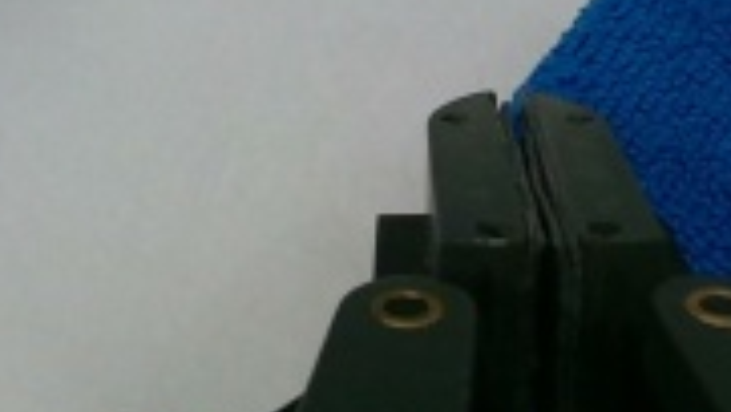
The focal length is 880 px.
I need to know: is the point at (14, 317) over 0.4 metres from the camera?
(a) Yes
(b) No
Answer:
(b) No
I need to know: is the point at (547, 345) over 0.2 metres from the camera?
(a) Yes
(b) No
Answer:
(b) No
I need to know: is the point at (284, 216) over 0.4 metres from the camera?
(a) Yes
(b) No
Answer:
(b) No
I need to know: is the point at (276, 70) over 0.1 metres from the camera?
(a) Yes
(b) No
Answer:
(a) Yes
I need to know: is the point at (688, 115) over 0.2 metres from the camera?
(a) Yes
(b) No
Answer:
(b) No
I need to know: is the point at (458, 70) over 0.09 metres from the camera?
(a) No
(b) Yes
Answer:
(b) Yes
